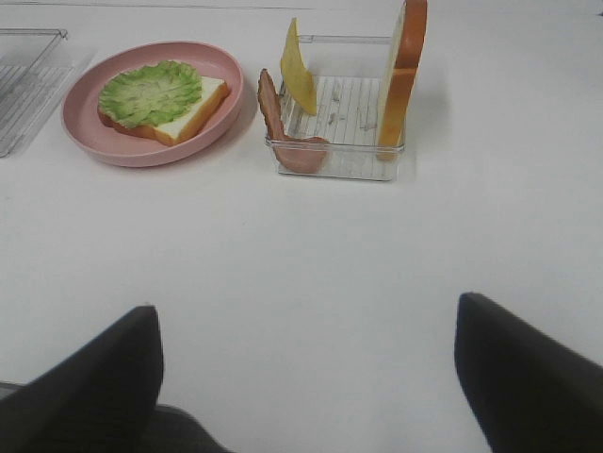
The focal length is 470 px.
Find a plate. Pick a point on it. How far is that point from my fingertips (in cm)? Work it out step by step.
Where the fingertips would meet: at (302, 331), depth ≈ 12.0 cm
Plate: at (116, 148), depth ≈ 51.7 cm
Forward = object depth − fingertip depth = 51.7 − 12.0 = 39.7 cm
Right of the fingertips ≈ -20.2 cm
Down from the fingertips ≈ -9.7 cm
Straight-line distance = √(forward² + right² + down²) = √(39.7² + (-20.2)² + (-9.7)²) = 45.6 cm
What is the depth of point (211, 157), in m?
0.510
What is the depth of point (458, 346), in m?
0.119
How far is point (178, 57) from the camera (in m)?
0.605
